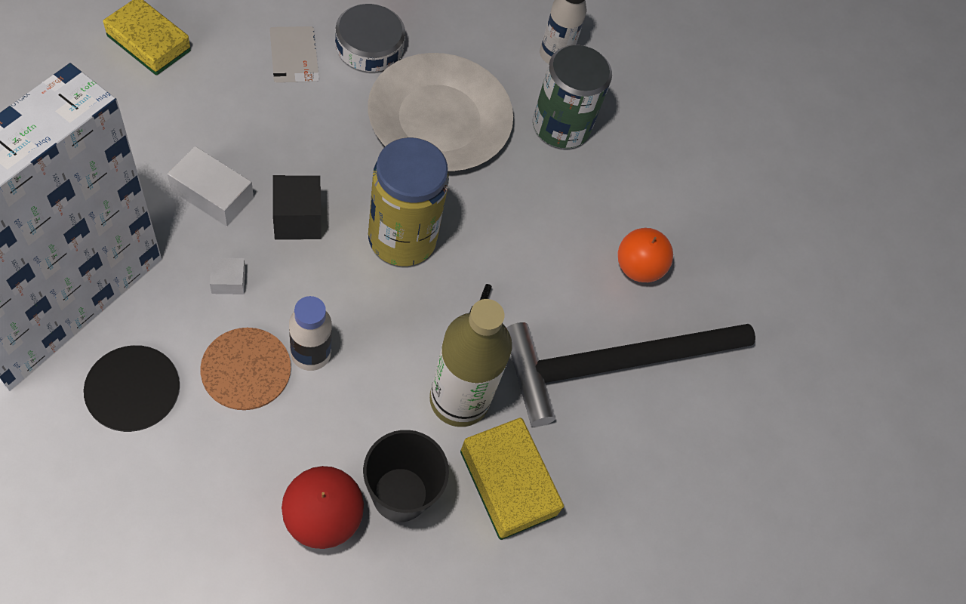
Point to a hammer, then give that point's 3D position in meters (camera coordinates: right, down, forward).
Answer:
(607,360), at (0.133, 0.063, 1.089)

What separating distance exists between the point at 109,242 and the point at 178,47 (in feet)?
1.07

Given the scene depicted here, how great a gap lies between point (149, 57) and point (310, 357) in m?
0.43

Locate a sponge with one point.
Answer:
(511,478)

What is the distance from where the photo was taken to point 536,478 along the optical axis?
1005 mm

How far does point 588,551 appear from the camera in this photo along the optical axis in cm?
101.7

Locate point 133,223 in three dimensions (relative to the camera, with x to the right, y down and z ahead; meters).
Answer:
(-0.344, -0.078, 0.999)

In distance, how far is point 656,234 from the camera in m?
1.13

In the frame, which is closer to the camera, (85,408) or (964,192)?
(85,408)

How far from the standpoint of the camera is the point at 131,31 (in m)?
1.19

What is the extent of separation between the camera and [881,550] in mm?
1062

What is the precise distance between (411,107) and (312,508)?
525mm

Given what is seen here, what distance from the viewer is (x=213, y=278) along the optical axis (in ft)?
3.51

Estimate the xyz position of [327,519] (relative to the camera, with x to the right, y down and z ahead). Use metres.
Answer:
(-0.142, 0.198, 0.928)

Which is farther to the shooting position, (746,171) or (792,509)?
(746,171)

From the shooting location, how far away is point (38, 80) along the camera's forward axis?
117.7cm

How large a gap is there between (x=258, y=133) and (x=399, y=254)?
0.787 ft

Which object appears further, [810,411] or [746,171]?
[746,171]

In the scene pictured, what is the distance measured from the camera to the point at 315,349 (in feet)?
3.33
